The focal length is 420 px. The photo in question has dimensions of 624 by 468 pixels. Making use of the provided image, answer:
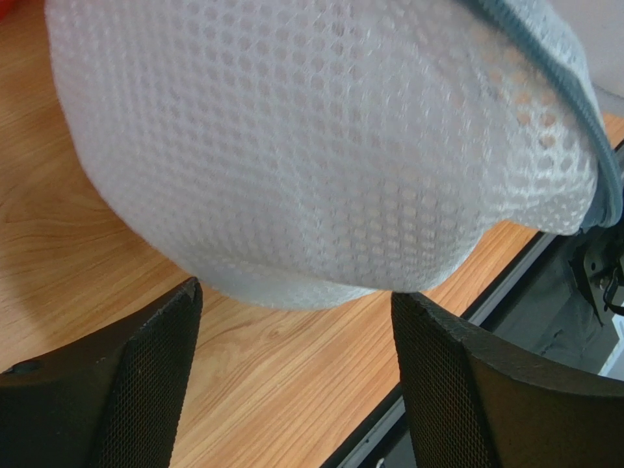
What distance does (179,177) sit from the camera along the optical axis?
10.2 cm

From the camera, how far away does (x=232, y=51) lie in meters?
0.087

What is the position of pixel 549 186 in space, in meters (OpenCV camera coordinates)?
(0.054, -0.011, 0.097)

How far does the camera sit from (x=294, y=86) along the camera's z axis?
88 millimetres

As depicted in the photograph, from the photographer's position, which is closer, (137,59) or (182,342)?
(137,59)

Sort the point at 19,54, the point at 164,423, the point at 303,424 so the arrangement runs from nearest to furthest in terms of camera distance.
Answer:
1. the point at 164,423
2. the point at 19,54
3. the point at 303,424

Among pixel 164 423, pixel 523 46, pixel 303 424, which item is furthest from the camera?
pixel 303 424

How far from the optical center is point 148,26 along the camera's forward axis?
0.292 ft

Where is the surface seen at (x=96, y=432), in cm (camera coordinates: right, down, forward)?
(-3.8, 3.5, 7.2)

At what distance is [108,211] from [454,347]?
0.126 meters

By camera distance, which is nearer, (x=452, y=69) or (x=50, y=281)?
(x=452, y=69)

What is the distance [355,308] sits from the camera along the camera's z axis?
0.708ft

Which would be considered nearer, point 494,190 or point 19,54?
point 494,190

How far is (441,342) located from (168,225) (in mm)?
75

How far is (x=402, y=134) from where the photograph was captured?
0.088 metres

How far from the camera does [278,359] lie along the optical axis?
19.3cm

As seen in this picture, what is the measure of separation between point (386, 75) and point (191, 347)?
10.2 cm

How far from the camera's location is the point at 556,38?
3.54 inches

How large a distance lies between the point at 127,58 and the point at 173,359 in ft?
0.258

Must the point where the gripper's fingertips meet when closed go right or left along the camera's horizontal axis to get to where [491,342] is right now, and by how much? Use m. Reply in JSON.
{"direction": "right", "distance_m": 0.046}

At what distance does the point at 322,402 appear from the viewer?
0.681 ft

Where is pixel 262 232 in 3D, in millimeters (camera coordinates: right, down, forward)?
(-12, 0, 105)

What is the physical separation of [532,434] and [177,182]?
0.287 ft

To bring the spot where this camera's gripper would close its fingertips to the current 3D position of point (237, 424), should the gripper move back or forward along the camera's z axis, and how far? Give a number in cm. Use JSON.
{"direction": "forward", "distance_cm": 3.5}

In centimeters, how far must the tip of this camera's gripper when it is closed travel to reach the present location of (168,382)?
5.3

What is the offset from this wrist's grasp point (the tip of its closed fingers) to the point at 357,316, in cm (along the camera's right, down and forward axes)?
(2.9, 2.2, 6.8)

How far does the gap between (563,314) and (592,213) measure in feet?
0.805
